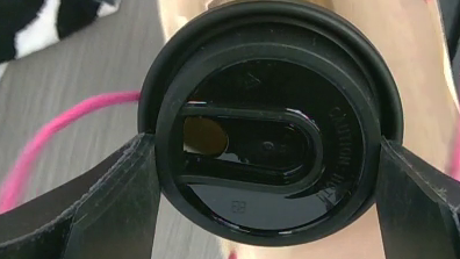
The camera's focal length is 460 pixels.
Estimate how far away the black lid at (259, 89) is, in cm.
14.5
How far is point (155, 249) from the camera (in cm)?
45.6
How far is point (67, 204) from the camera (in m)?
0.086
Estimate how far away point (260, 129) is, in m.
0.140
